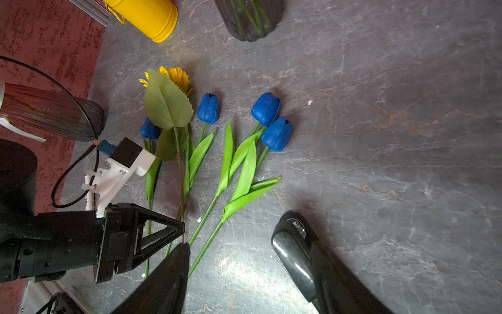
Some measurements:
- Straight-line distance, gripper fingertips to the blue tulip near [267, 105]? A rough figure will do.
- Approx. 18 cm
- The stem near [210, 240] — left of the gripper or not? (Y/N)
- Y
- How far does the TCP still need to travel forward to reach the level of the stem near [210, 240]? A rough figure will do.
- Approx. 12 cm
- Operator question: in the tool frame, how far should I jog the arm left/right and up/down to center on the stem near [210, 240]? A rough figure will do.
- Left: 6 cm and down: 14 cm
